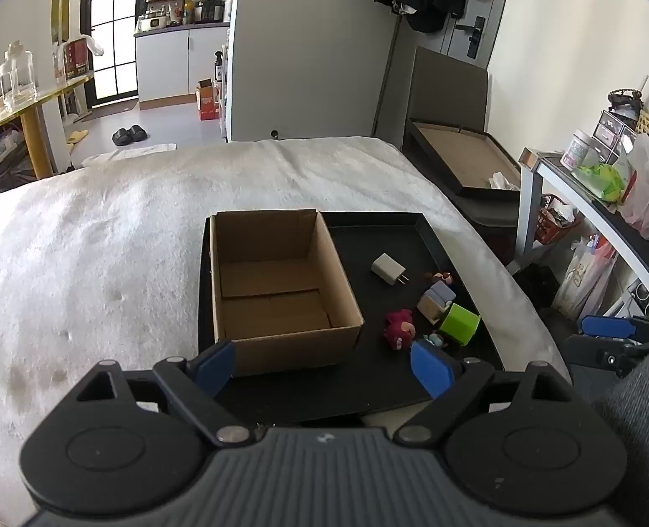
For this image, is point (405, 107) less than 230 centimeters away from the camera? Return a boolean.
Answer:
true
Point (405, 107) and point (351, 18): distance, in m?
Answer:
Somewhere around 0.599 meters.
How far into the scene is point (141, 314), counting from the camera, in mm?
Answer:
369 millimeters, roughly.
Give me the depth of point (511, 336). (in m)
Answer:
Somewhere near 0.430 meters.
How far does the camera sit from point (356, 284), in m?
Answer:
I'd say 0.471 meters.
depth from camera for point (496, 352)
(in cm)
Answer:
38.4 centimeters or so.
